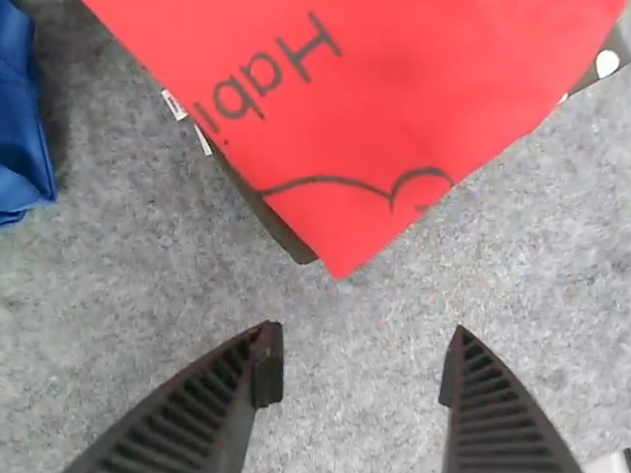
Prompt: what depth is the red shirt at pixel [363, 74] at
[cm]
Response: 17.5 centimeters

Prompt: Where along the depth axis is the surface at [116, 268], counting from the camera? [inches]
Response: 8.9 inches

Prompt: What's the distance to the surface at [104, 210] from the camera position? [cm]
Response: 22.4 centimeters

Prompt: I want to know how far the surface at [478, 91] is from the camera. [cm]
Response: 18.0 centimeters

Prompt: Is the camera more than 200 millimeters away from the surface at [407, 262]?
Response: Yes

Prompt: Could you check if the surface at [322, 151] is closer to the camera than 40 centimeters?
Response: Yes

